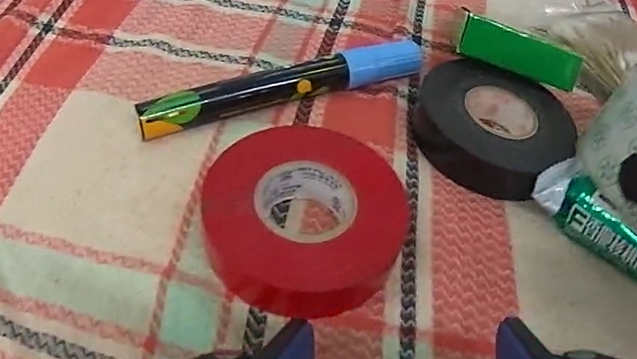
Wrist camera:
The photo places the green block at 490,42 at a depth of 25.9 cm.
The estimated width of the black tape roll at 486,126 is 6.9 cm.
Measured in 3D, the distance from the green block at 490,42 to the blue-capped marker at 378,62 is 5.5 cm.
